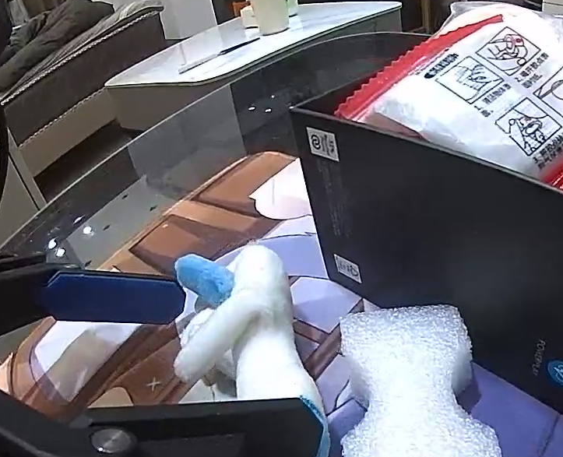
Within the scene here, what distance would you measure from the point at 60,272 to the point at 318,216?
0.317 feet

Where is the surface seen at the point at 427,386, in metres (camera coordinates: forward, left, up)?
(0.114, -0.037, -0.040)

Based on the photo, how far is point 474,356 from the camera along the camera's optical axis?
0.138m

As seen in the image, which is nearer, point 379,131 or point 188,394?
point 379,131

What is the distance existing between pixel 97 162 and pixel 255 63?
1099 mm

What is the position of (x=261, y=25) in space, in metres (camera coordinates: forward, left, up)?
(1.049, 0.076, 0.475)

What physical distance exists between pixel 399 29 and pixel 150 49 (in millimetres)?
1053

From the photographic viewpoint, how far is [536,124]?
108mm

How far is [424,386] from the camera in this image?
0.114 meters

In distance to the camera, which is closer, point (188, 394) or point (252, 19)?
point (188, 394)

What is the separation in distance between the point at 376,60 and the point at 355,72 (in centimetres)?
2.8

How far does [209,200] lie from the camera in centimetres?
27.2

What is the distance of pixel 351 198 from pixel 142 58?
1.841 meters

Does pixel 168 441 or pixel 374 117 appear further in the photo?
pixel 374 117

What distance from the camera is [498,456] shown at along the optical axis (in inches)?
3.63

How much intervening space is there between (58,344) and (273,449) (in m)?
0.164

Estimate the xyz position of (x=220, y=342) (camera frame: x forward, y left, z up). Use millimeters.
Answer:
(129, 17, -30)

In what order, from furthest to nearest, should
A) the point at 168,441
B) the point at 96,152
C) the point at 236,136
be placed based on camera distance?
the point at 96,152 > the point at 236,136 > the point at 168,441

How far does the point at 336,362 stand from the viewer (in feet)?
0.513

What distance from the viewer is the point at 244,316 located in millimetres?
131

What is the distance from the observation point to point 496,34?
4.78 inches

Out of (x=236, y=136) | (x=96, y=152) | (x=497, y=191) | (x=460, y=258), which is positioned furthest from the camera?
(x=96, y=152)

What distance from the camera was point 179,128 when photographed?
433mm
